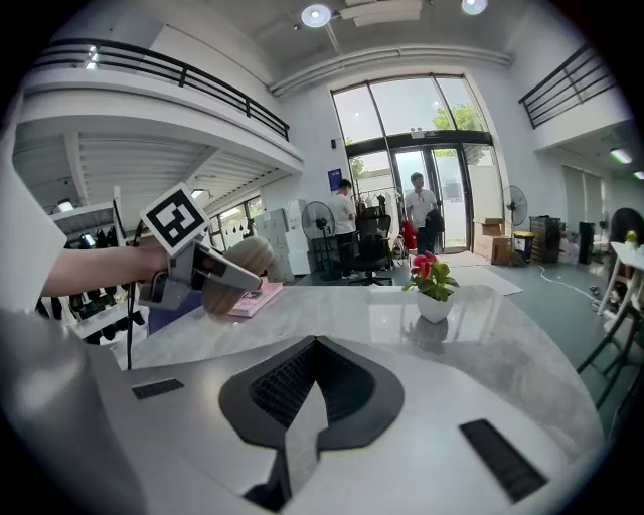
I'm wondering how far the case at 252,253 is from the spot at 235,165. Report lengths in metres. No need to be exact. 3.4
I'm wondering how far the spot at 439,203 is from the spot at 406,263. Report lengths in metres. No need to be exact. 1.6
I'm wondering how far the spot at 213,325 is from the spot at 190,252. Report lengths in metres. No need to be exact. 0.4
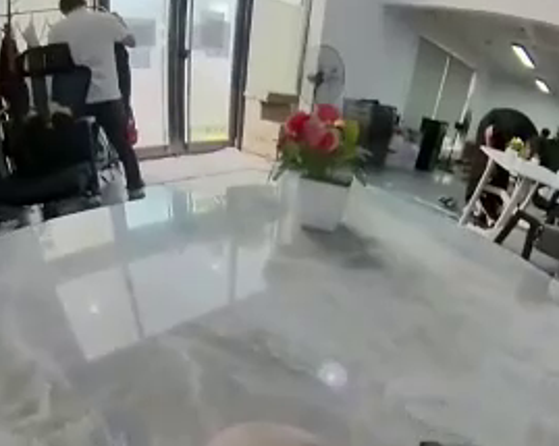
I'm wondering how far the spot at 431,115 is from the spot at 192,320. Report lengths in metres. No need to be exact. 6.7
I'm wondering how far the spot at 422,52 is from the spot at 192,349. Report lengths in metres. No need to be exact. 6.4
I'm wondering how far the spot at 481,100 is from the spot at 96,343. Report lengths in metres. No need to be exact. 6.9
